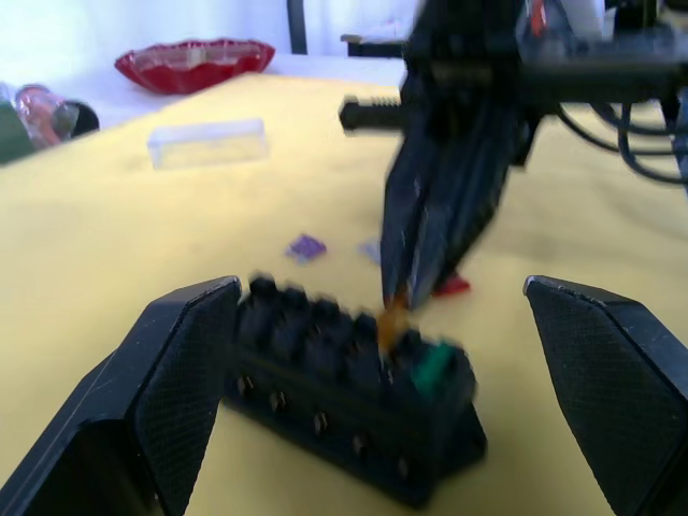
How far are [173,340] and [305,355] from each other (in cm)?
7.4

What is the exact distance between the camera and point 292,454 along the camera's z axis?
14.0cm

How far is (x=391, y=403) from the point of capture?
4.62 inches

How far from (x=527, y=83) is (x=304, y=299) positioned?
0.340 feet

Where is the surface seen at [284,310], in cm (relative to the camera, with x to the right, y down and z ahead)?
(-2.2, 2.2, 15.7)

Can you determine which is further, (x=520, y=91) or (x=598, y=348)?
(x=520, y=91)

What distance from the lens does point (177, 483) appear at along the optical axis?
67 millimetres

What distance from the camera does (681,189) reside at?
0.269 meters

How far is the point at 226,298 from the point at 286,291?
6.9cm

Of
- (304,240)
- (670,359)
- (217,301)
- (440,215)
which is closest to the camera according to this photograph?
(670,359)

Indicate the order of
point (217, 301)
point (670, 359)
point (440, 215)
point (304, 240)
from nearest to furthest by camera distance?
point (670, 359) < point (217, 301) < point (440, 215) < point (304, 240)

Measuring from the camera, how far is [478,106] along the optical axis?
130mm

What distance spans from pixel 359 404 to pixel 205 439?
0.054 meters

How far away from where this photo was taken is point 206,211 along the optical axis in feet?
0.934

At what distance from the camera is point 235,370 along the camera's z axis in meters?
0.151

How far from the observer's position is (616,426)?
6.9 cm

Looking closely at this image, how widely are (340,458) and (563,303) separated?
8.5 centimetres

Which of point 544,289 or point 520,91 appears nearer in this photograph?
point 544,289

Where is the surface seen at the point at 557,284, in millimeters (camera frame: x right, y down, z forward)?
(46, 7, 89)

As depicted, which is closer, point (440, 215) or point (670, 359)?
point (670, 359)

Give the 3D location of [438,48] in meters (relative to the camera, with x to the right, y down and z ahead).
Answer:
(0.028, -0.060, 0.126)

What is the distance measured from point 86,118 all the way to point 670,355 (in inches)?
21.49

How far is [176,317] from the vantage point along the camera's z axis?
7.2cm
